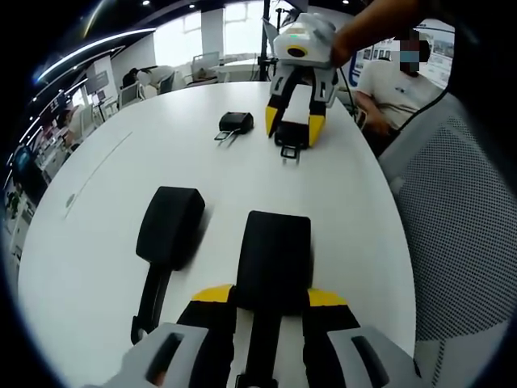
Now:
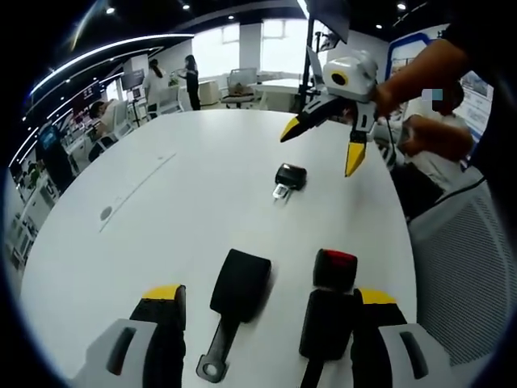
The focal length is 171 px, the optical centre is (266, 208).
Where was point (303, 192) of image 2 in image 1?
[249, 136]
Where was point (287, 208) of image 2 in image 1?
[229, 151]
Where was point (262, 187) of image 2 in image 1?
[206, 138]
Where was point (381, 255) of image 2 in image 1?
[347, 185]
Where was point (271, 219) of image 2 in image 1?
[212, 161]
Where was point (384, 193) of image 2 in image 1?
[345, 133]
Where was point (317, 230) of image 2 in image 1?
[262, 165]
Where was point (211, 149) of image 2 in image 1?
[163, 120]
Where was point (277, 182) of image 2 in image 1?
[221, 129]
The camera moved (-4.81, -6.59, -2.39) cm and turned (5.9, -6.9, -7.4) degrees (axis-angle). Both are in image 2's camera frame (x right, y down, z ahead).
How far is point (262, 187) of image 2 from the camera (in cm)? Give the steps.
In image 1: (206, 138)
Lens distortion: too large to triangulate
Estimated depth ~ 31.3 cm
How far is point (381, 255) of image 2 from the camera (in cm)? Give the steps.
In image 1: (347, 185)
Lens distortion: too large to triangulate
Estimated depth ~ 21.3 cm
